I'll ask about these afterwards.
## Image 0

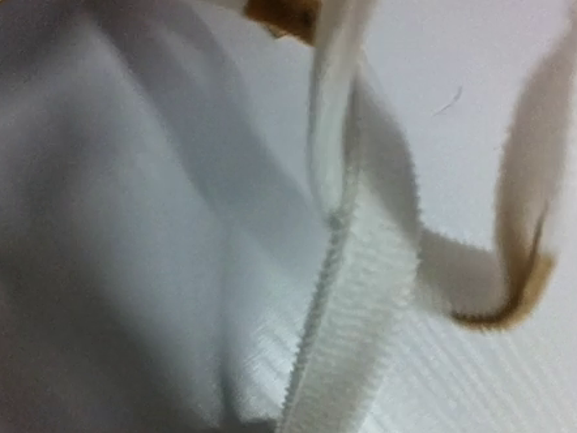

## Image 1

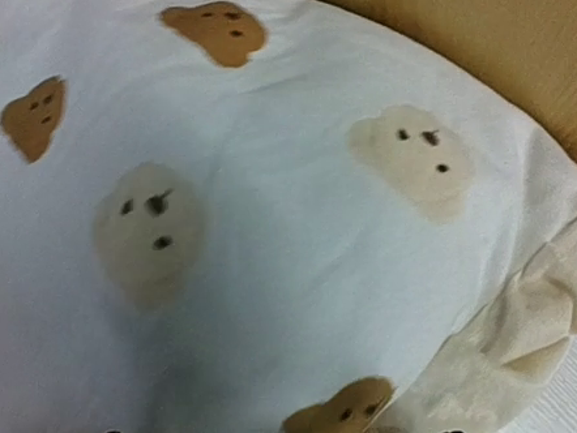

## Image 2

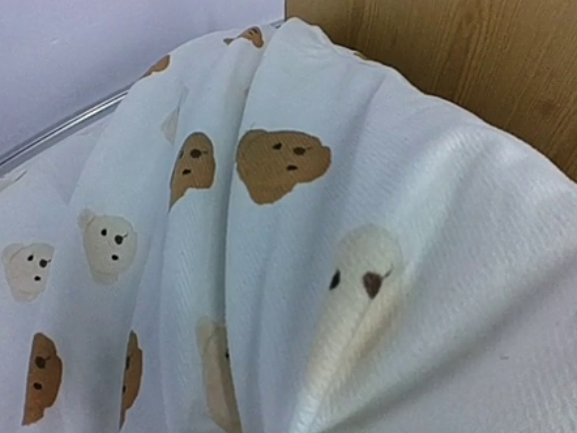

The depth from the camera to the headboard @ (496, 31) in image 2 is 215 mm.
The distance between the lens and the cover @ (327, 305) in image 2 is 94 mm.
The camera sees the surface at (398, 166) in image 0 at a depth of 115 mm.
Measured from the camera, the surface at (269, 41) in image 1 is 144 mm away.
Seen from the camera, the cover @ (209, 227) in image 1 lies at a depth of 114 mm.
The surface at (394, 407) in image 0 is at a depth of 103 mm.
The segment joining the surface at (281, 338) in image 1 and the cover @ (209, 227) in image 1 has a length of 34 mm.
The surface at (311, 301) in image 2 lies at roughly 99 mm from the camera.
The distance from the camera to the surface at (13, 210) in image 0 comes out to 96 mm.
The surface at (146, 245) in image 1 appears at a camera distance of 114 mm.
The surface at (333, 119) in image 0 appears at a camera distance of 114 mm.
